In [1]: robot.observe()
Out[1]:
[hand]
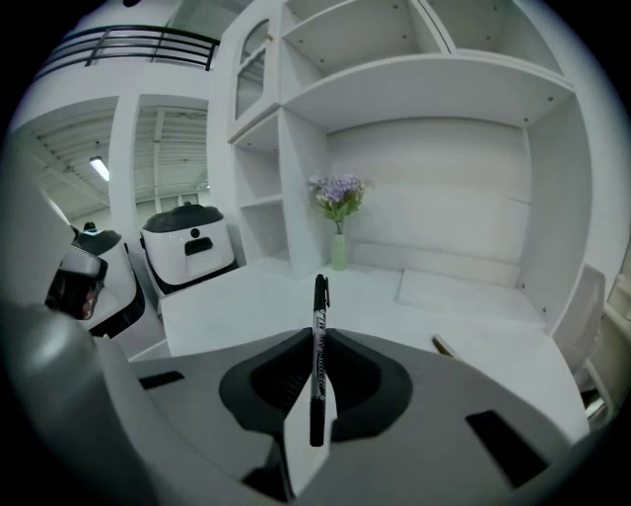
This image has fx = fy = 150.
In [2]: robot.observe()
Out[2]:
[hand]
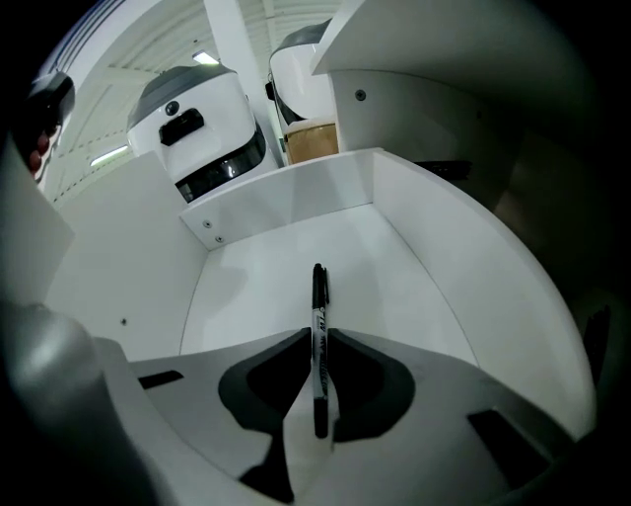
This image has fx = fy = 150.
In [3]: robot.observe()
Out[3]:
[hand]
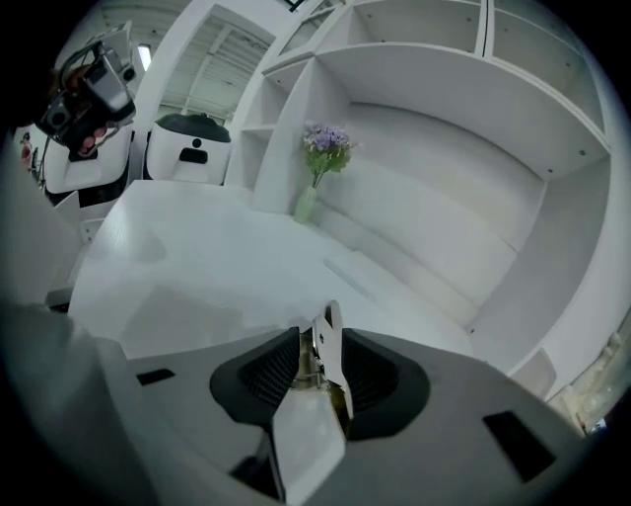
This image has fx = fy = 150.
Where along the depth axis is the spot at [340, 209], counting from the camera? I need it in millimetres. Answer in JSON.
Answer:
{"value_mm": 515}
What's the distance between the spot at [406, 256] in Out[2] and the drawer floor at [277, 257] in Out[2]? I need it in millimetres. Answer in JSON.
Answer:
{"value_mm": 153}
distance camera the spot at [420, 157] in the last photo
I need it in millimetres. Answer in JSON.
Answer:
{"value_mm": 338}
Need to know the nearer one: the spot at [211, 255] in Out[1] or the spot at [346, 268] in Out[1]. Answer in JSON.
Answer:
{"value": "spot at [346, 268] in Out[1]"}
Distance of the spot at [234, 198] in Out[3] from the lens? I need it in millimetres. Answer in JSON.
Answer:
{"value_mm": 471}
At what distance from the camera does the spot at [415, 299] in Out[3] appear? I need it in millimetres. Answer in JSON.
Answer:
{"value_mm": 360}
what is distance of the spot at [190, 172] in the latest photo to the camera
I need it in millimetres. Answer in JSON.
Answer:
{"value_mm": 666}
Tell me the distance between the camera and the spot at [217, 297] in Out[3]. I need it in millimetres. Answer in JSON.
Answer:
{"value_mm": 155}
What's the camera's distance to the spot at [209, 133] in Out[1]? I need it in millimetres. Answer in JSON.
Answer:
{"value_mm": 1105}
